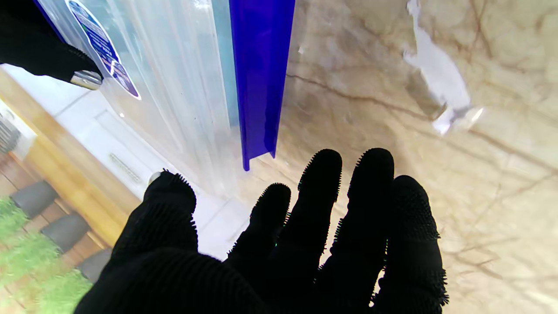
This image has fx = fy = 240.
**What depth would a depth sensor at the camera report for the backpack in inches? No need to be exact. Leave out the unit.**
Not in view.

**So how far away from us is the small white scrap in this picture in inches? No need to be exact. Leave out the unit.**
4

